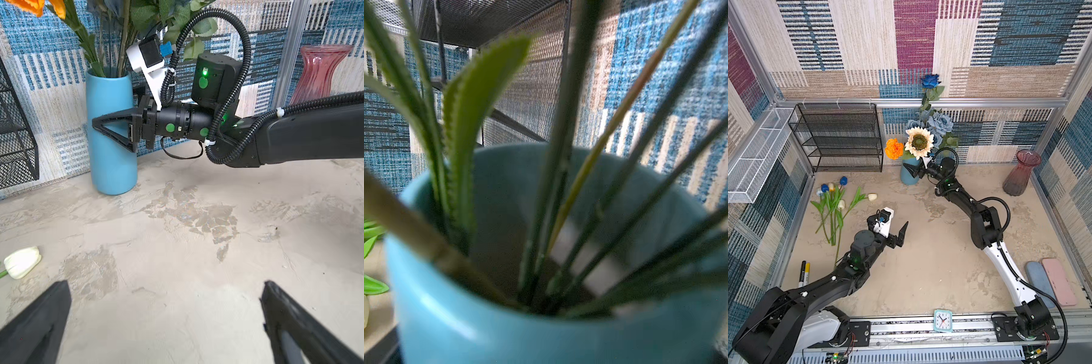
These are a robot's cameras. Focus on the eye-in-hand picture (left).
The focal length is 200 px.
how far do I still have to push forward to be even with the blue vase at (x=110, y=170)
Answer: ~29.0 cm.
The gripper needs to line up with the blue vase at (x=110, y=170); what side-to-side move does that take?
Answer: Left 9.6 cm.
